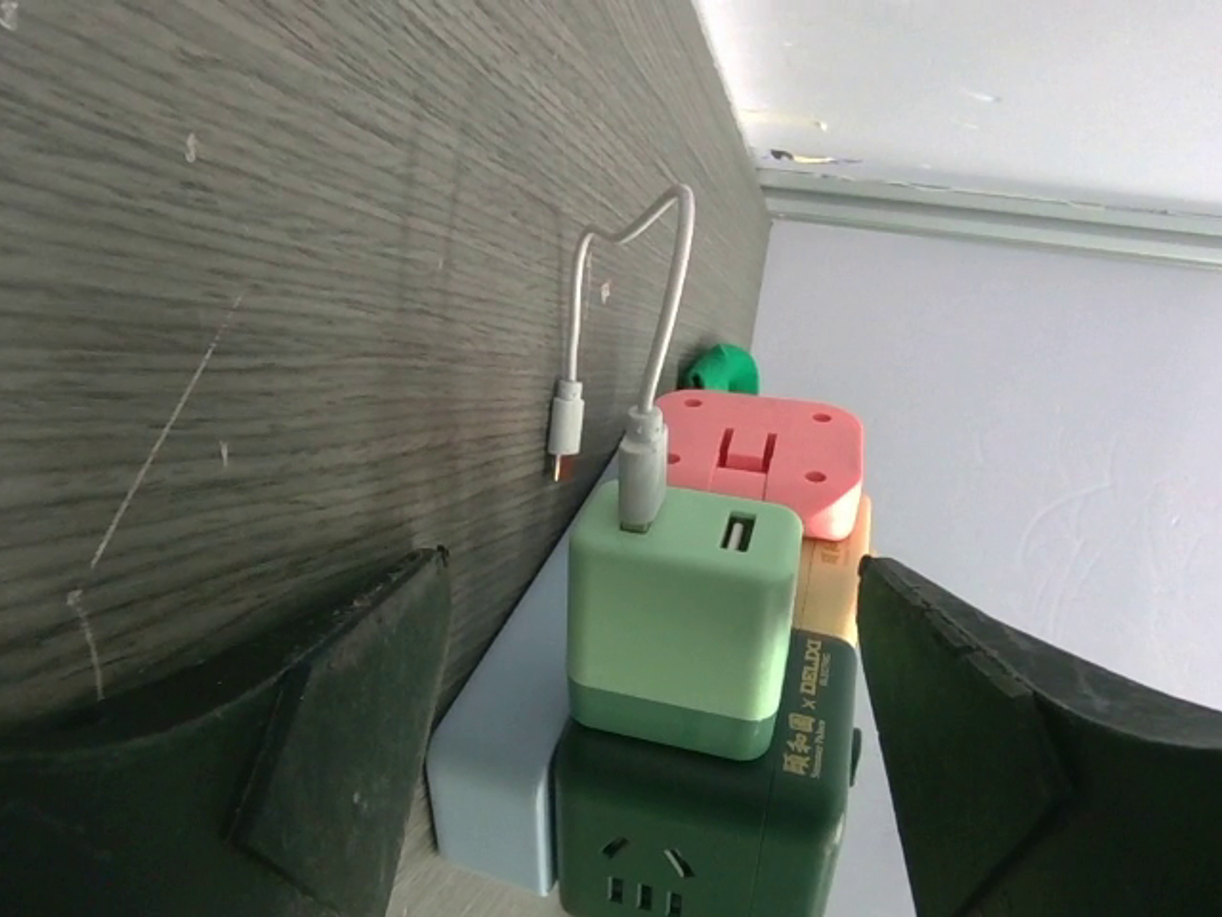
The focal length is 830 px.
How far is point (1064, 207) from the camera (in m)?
0.587
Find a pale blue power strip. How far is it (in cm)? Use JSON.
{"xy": [493, 805], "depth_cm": 17.0}
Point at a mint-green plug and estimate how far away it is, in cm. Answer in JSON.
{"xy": [678, 612], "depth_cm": 14.6}
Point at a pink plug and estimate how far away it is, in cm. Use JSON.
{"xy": [762, 449], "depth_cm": 23.2}
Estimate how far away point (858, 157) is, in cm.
55.3
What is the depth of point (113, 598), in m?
0.084
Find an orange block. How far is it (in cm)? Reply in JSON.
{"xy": [831, 593], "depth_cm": 21.1}
